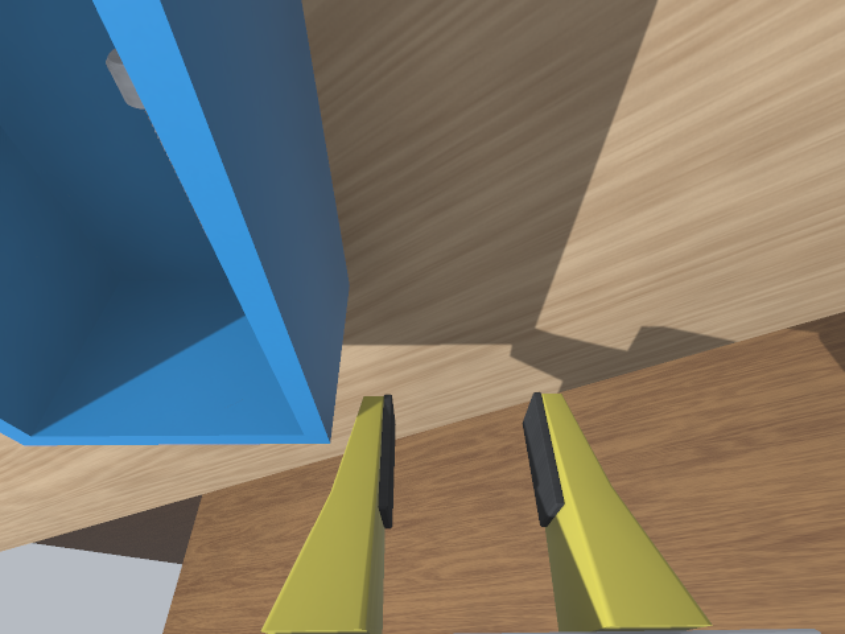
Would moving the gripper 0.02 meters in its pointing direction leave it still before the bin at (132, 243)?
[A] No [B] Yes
B

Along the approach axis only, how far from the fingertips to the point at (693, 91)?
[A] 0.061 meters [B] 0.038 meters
B

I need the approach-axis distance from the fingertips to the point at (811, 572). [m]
0.007 meters

